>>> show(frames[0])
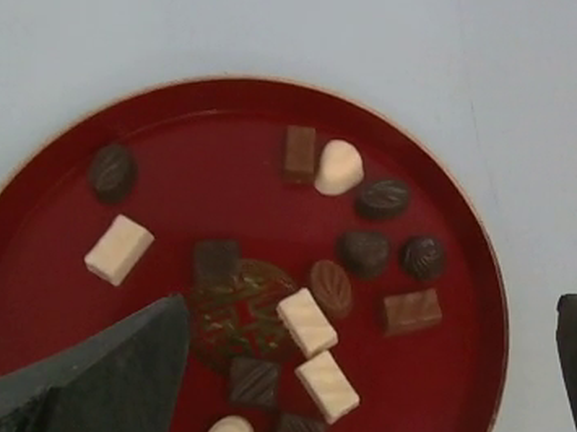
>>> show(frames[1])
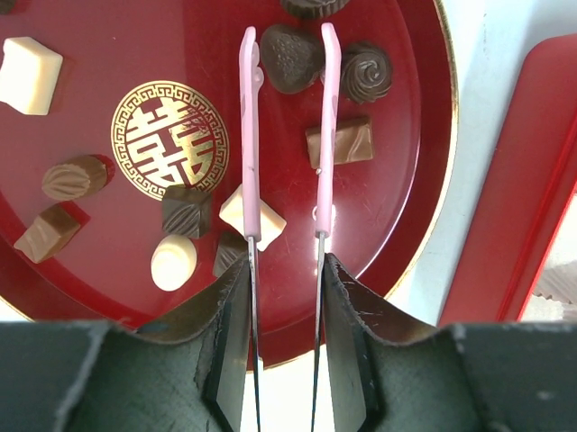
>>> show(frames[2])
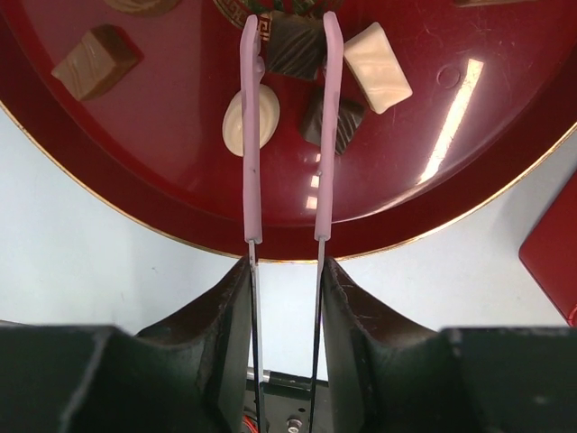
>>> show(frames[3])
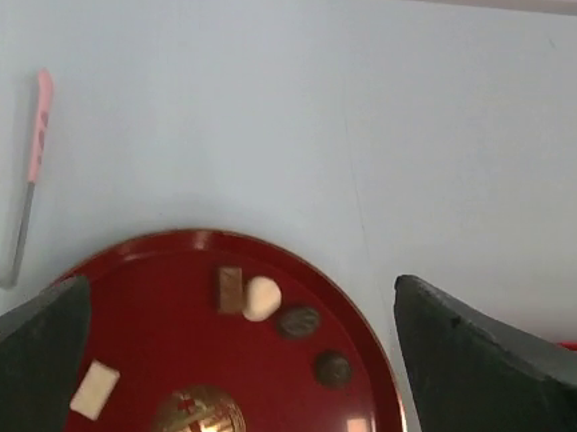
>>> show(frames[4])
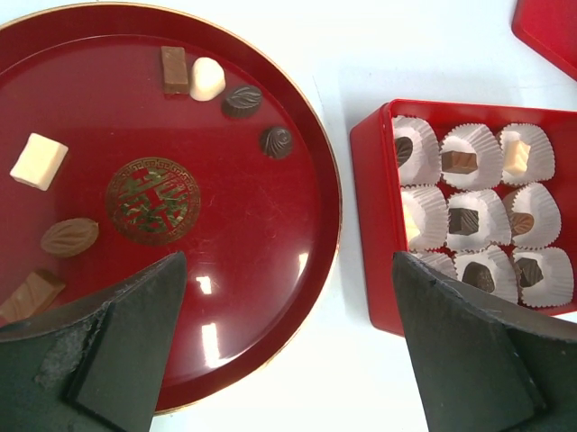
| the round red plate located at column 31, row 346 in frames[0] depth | 36.2 cm. |
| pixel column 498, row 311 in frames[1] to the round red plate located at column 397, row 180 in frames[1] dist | 8.4 cm. |
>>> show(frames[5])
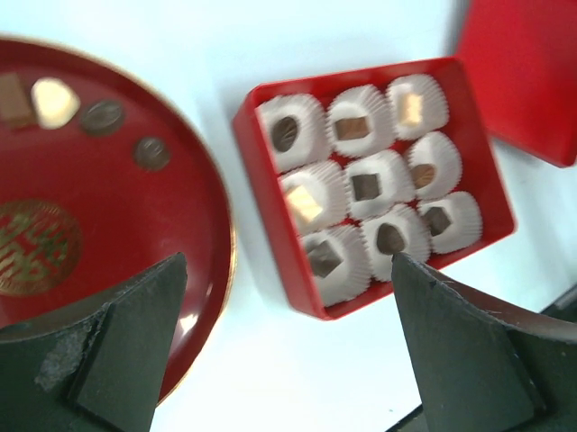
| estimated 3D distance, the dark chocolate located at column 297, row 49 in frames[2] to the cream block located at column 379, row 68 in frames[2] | 3.8 cm. |
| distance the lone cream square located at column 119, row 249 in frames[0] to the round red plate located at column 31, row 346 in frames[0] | 6.9 cm. |
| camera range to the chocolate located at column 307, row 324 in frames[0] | 35.4 cm. |
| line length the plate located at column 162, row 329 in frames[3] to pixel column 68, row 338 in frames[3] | 27.0 cm. |
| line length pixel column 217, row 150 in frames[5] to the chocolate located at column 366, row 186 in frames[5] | 15.2 cm. |
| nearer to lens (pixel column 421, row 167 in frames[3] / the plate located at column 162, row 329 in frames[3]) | The plate located at column 162, row 329 in frames[3]. |
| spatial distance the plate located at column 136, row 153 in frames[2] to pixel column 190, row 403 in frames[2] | 18.0 cm. |
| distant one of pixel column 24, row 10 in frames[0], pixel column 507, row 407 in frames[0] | Pixel column 24, row 10 in frames[0]. |
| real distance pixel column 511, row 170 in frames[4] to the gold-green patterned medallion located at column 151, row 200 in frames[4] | 37.5 cm. |
